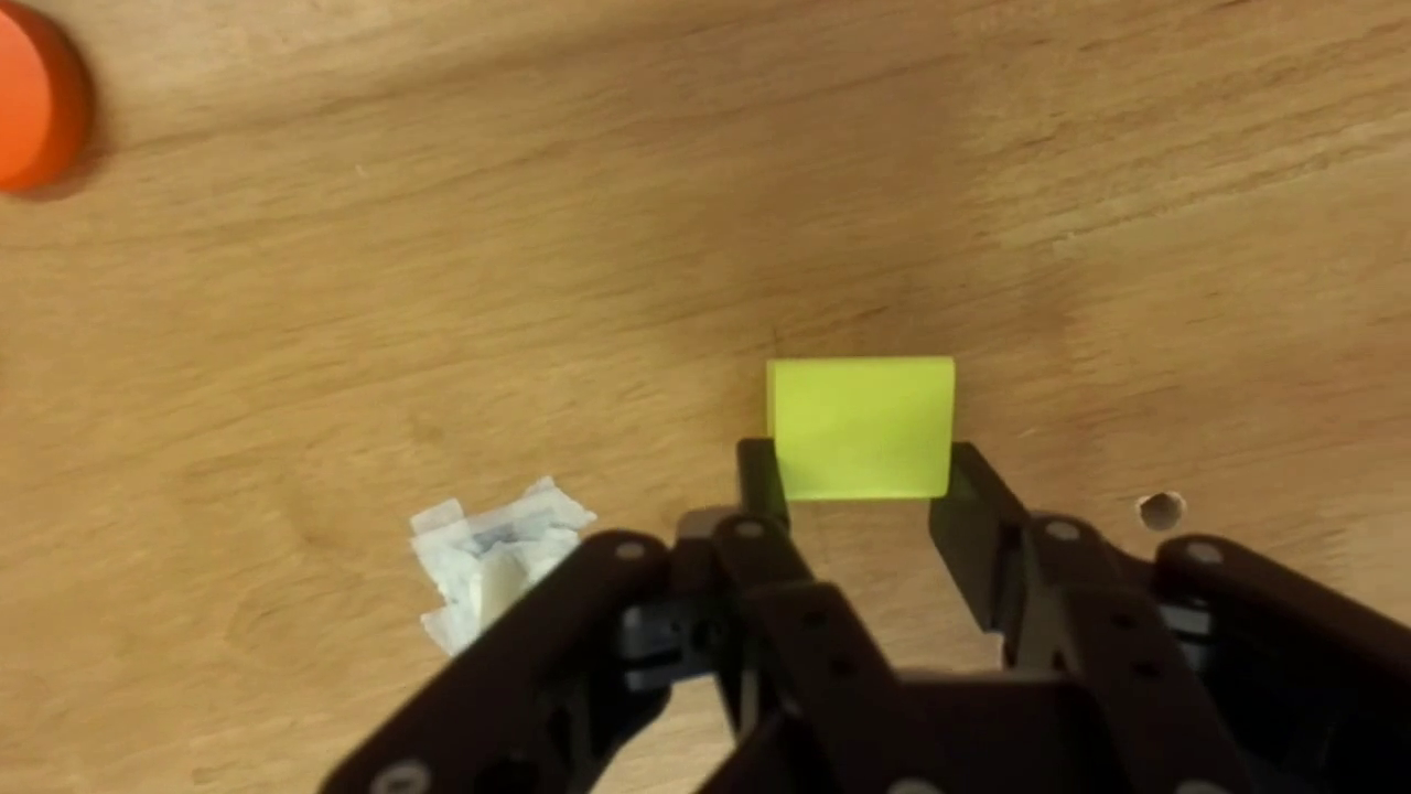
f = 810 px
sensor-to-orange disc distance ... 156 mm
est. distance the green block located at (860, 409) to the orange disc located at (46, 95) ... 168 mm
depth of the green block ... 159 mm
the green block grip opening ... 36 mm
